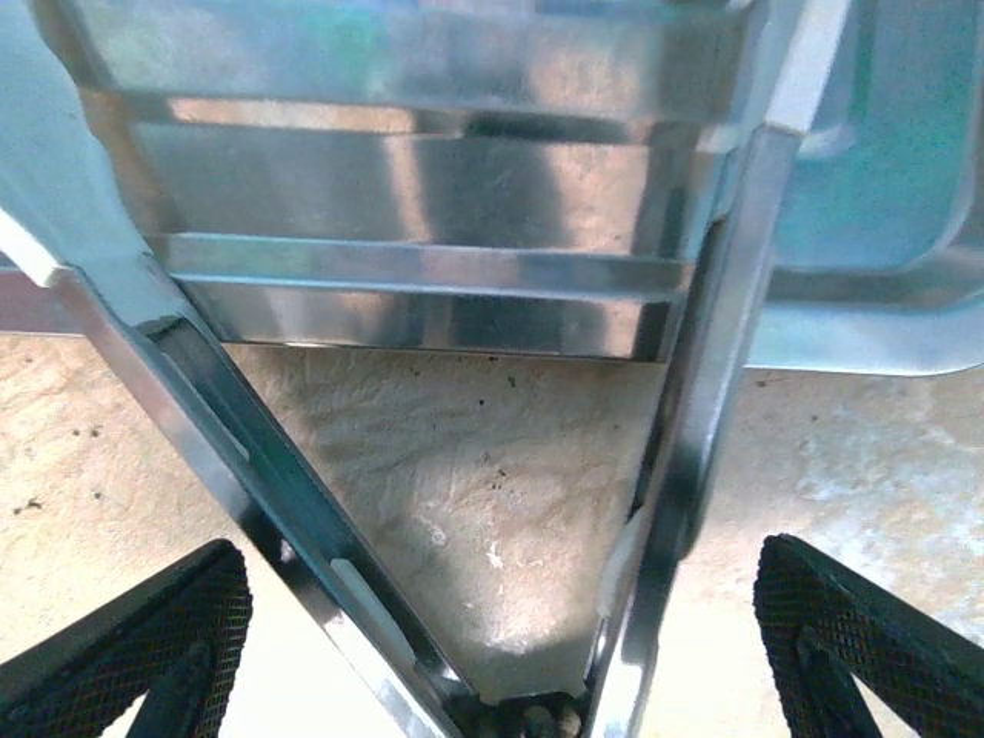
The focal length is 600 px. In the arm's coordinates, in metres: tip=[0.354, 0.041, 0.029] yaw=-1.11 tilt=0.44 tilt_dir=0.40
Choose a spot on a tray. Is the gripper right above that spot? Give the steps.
Tray: pixel (432, 185)
Spot straight below the gripper: (498, 521)
Gap right in the image ≈ -0.013 m
Gap up in the image ≈ 0.067 m
Image right, in the arm's axes = (cos(yaw), sin(yaw)) = (cos(-1.11), sin(-1.11)) = (0.445, -0.896)
Image up, in the arm's axes = (-sin(yaw), cos(yaw)) = (0.896, 0.445)
Move = gap right × image right + gap up × image up = -0.013 × (0.445, -0.896) + 0.067 × (0.896, 0.445) = (0.054, 0.041) m
New position = tip + move = (0.354, 0.041) + (0.054, 0.041) = (0.408, 0.082) m
Distance to move = √(0.054² + 0.041²) = 0.068 m
Lined up (within 0.02 m)? 0.068 ≥ 0.02, so no
